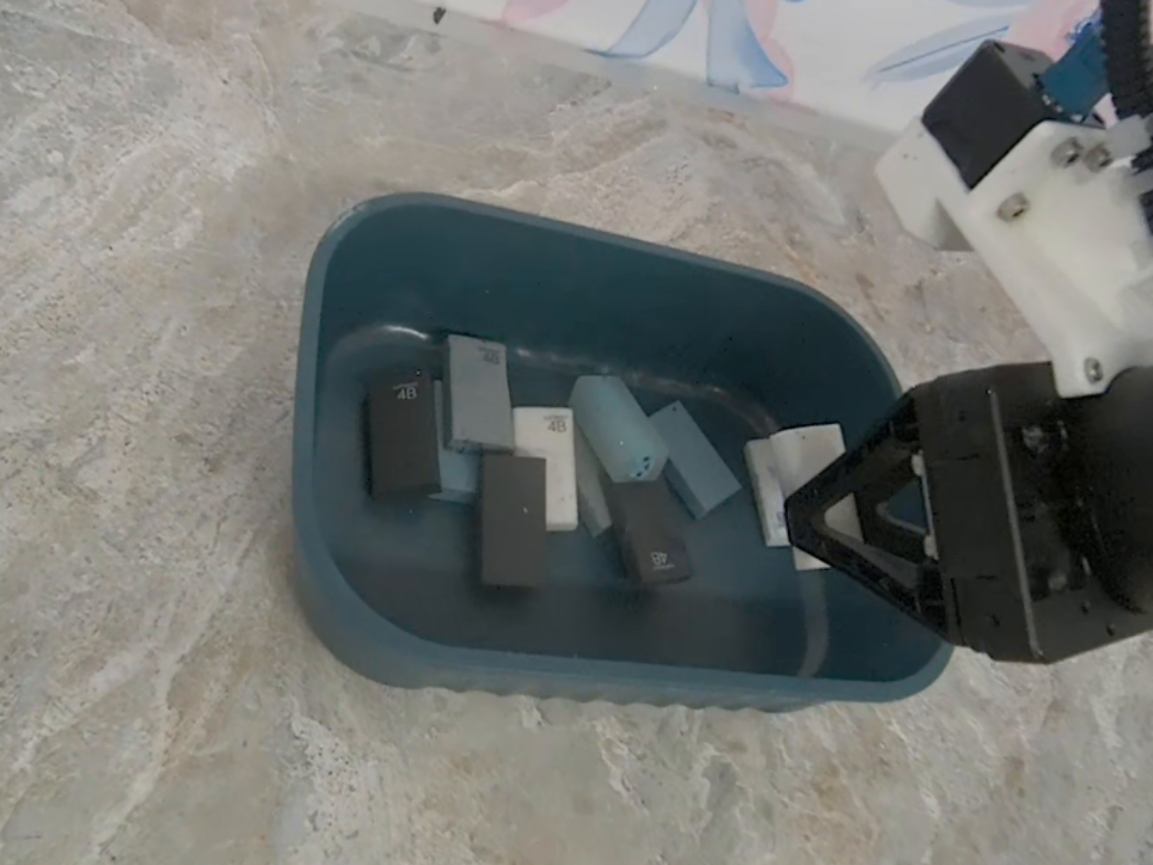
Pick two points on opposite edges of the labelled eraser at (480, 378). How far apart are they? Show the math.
Actual size ≈ 4.2 cm
Endpoints: (480, 340), (480, 448)
Size in pixels = 448 - 340 = 108 px
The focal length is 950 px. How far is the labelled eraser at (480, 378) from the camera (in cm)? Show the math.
Distance from the camera = focal length · actual size / size in pixels = 950 · 4.2 / 108 = 36.9 cm
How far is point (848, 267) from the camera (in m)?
0.521
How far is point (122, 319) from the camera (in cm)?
34.9
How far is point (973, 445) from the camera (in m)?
0.227
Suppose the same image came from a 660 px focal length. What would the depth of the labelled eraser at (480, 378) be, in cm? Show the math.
Distance from the camera = focal length · actual size / size in pixels = 660 · 4.2 / 108 = 25.7 cm
